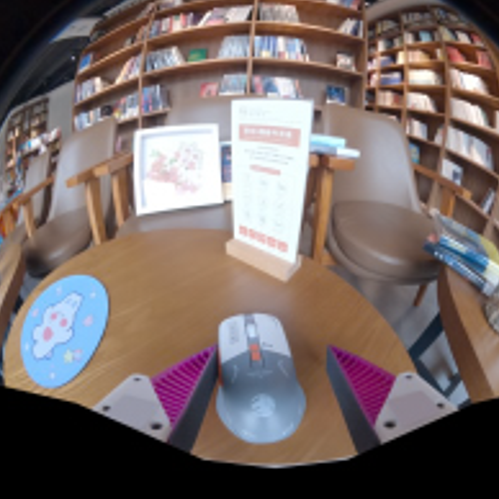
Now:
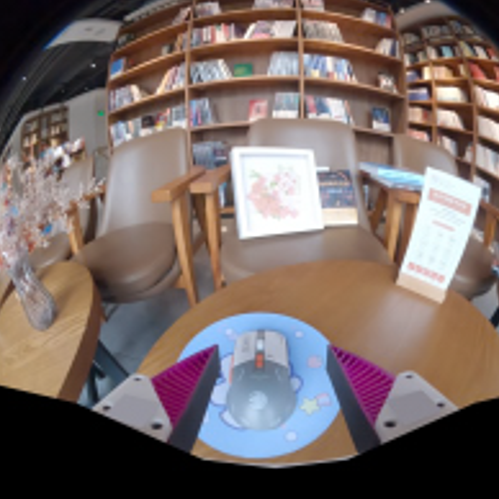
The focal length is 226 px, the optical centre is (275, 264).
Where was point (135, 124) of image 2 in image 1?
[95, 114]
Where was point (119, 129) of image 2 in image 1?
[82, 120]
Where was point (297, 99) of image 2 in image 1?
[244, 79]
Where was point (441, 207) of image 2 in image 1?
[256, 144]
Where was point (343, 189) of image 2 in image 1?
hidden
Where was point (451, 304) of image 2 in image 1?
[305, 284]
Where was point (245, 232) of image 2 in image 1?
[140, 209]
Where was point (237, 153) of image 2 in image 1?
[139, 134]
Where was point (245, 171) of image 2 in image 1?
[146, 150]
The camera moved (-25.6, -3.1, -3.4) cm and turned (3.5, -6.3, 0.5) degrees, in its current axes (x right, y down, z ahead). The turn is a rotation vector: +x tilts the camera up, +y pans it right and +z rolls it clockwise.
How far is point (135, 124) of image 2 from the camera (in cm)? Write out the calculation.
Same point in image 1: (95, 114)
Lens distortion: too large to triangulate
Depth by eye ≈ 136.0 cm
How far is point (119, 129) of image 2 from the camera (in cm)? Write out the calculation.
Same point in image 1: (82, 120)
Lens distortion: too large to triangulate
Depth by eye ≈ 133.8 cm
